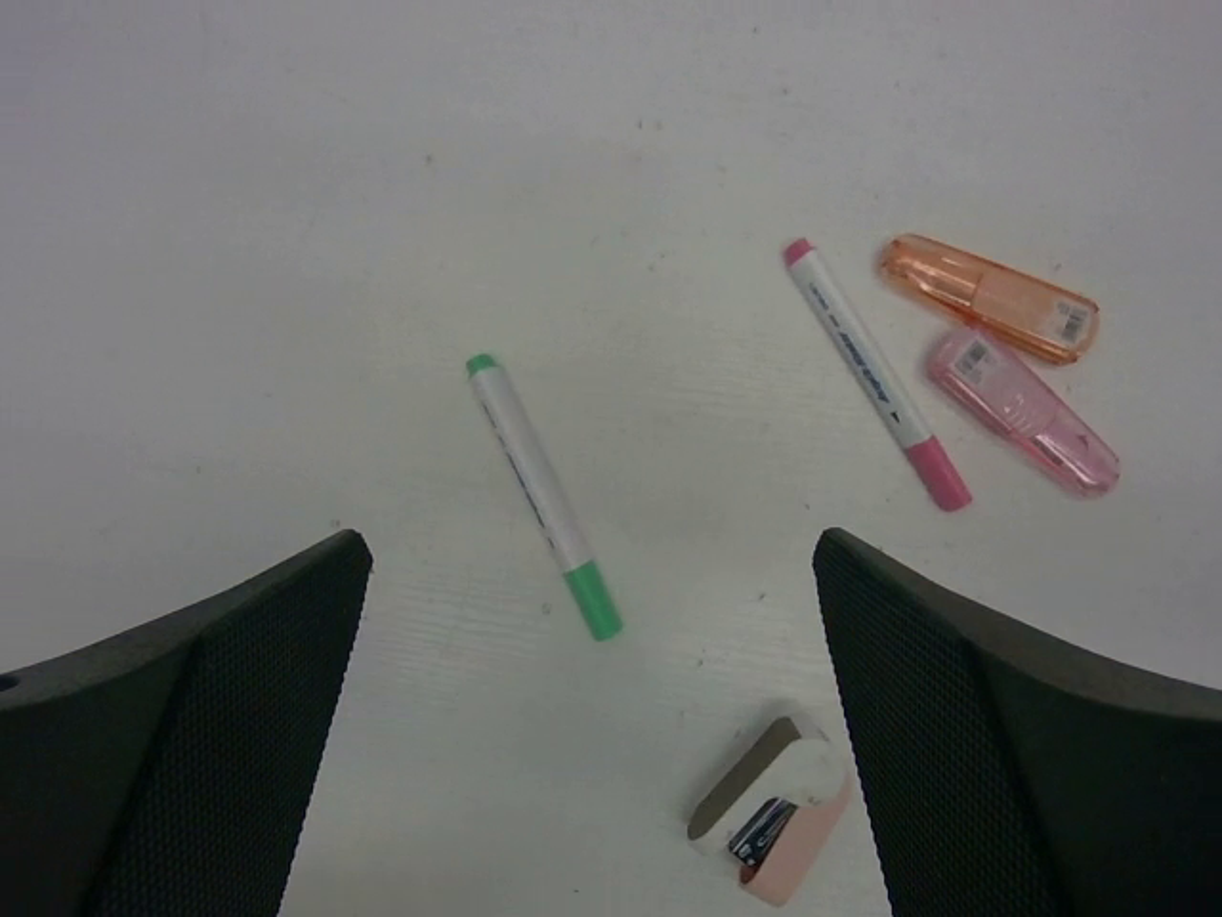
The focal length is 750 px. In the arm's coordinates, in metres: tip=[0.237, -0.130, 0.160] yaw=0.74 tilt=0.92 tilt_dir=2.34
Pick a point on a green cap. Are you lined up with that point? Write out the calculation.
Green cap: at (587, 587)
Where the gripper would land, going straight down: (612, 554)
Offset right in the image ≈ -0.009 m
Offset up in the image ≈ -0.013 m
Image right, in the arm's axes = (cos(yaw), sin(yaw)) = (cos(0.74), sin(0.74)) = (0.738, 0.674)
Image up, in the arm's axes = (-sin(yaw), cos(yaw)) = (-0.674, 0.738)
Move = offset right · image right + offset up · image up = -0.009 · (0.738, 0.674) + (-0.013) · (-0.674, 0.738) = (0.002, -0.016) m
New position = tip + move = (0.237, -0.130) + (0.002, -0.016) = (0.239, -0.146) m
Distance to move = √(0.002² + (-0.016)²) = 0.016 m
Lined up (within 0.02 m)? 0.016 < 0.02, so yes
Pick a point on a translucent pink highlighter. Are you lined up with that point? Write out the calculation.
Translucent pink highlighter: at (982, 373)
Where the gripper would land, going straight down: (612, 554)
Offset right in the image ≈ 0.143 m
Offset up in the image ≈ 0.069 m
Image right, in the arm's axes = (cos(yaw), sin(yaw)) = (cos(0.74), sin(0.74)) = (0.738, 0.674)
Image up, in the arm's axes = (-sin(yaw), cos(yaw)) = (-0.674, 0.738)
Move = offset right · image right + offset up · image up = 0.143 · (0.738, 0.674) + 0.069 · (-0.674, 0.738) = (0.059, 0.147) m
New position = tip + move = (0.237, -0.130) + (0.059, 0.147) = (0.296, 0.017) m
Distance to move = √(0.059² + 0.147²) = 0.158 m
Lined up (within 0.02 m)? 0.158 ≥ 0.02, so no
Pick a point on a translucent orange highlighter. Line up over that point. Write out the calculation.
Translucent orange highlighter: at (1037, 316)
Where the gripper would land, going straight down: (612, 554)
Offset right in the image ≈ 0.164 m
Offset up in the image ≈ 0.091 m
Image right, in the arm's axes = (cos(yaw), sin(yaw)) = (cos(0.74), sin(0.74)) = (0.738, 0.674)
Image up, in the arm's axes = (-sin(yaw), cos(yaw)) = (-0.674, 0.738)
Move = offset right · image right + offset up · image up = 0.164 · (0.738, 0.674) + 0.091 · (-0.674, 0.738) = (0.060, 0.178) m
New position = tip + move = (0.237, -0.130) + (0.060, 0.178) = (0.297, 0.048) m
Distance to move = √(0.060² + 0.178²) = 0.188 m
Already lined up (within 0.02 m)? 0.188 ≥ 0.02, so no
